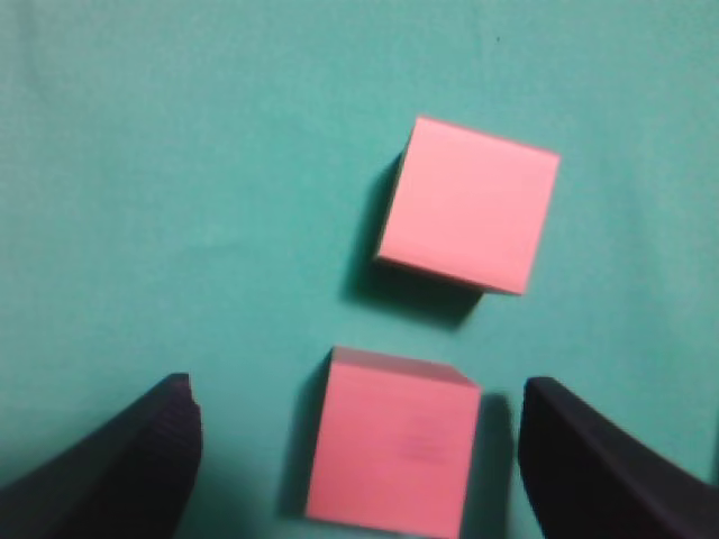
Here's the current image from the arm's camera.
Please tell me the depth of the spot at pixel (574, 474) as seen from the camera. about 93 mm
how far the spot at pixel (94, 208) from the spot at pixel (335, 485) about 89 mm
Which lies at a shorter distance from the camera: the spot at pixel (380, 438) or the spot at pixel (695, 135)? the spot at pixel (380, 438)
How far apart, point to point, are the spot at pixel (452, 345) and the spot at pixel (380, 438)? about 39 mm
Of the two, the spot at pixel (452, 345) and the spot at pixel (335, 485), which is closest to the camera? the spot at pixel (335, 485)
